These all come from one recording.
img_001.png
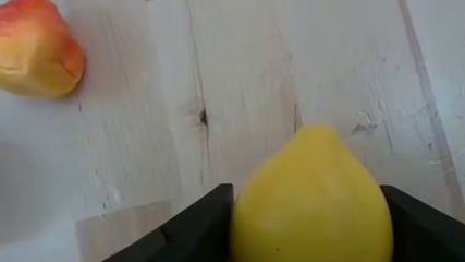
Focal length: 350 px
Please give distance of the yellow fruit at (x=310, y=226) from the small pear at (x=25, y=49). about 10.3 centimetres
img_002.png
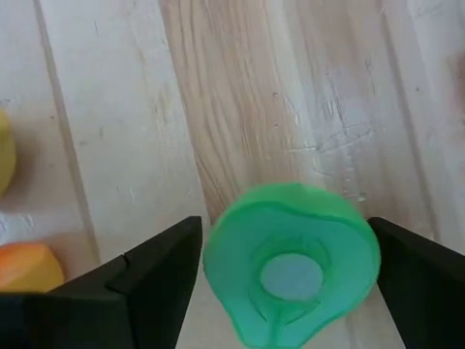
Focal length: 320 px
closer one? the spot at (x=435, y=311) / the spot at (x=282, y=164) the spot at (x=435, y=311)
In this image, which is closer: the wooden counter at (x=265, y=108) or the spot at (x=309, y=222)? the spot at (x=309, y=222)
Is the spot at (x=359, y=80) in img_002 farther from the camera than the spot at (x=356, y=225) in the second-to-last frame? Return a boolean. true
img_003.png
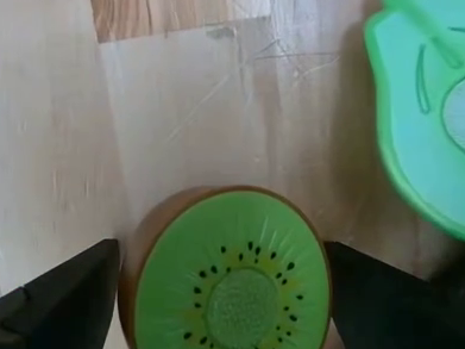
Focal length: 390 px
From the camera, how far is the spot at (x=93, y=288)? about 8.1 centimetres
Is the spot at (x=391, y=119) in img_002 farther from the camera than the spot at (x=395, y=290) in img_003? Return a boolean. true
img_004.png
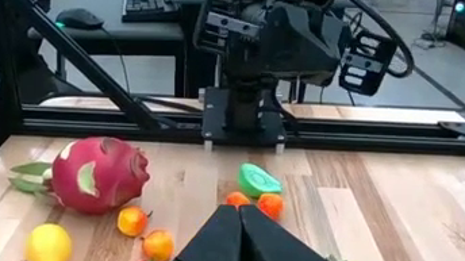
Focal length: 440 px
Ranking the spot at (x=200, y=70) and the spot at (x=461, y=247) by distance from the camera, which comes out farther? the spot at (x=200, y=70)
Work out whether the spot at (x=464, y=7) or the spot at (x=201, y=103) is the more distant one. the spot at (x=464, y=7)
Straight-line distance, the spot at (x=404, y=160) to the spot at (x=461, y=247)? about 19.6 centimetres
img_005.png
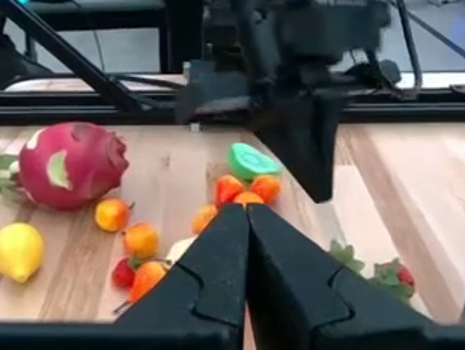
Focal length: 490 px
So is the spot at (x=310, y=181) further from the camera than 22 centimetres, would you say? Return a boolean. true
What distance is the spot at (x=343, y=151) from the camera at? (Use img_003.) about 10.6 centimetres
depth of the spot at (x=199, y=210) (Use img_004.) about 52.2 centimetres
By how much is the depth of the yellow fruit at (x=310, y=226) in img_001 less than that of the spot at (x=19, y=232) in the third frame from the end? 2.7 centimetres
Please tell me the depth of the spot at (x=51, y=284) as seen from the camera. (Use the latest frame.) about 41.5 centimetres
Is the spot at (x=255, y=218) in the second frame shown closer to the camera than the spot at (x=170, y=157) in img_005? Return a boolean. true
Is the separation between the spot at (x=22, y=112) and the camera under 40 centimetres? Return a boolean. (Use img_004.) false
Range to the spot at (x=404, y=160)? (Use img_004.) about 67.6 centimetres
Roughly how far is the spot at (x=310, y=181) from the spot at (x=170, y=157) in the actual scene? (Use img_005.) about 26.8 centimetres
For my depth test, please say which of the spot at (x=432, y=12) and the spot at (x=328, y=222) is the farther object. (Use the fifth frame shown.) the spot at (x=432, y=12)
